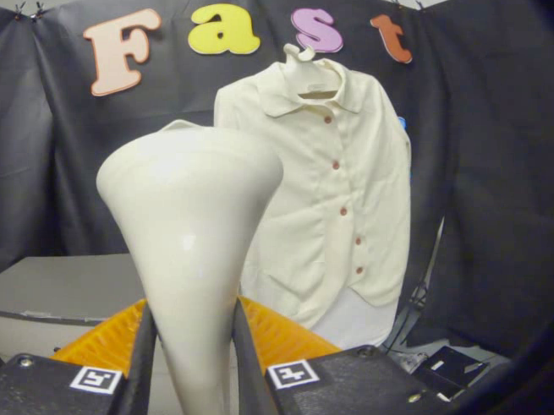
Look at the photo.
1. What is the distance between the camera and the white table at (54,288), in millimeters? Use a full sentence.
From where the picture was taken, the white table at (54,288) is about 388 mm away.
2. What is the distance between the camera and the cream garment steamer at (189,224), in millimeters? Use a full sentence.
From where the picture was taken, the cream garment steamer at (189,224) is about 119 mm away.
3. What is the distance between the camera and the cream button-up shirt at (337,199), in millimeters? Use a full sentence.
From where the picture was taken, the cream button-up shirt at (337,199) is about 510 mm away.
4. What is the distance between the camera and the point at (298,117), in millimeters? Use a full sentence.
From where the picture was taken, the point at (298,117) is about 471 mm away.
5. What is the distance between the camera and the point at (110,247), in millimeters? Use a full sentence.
From where the picture was taken, the point at (110,247) is about 698 mm away.
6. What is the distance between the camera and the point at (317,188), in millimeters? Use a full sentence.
From where the picture was taken, the point at (317,188) is about 495 mm away.
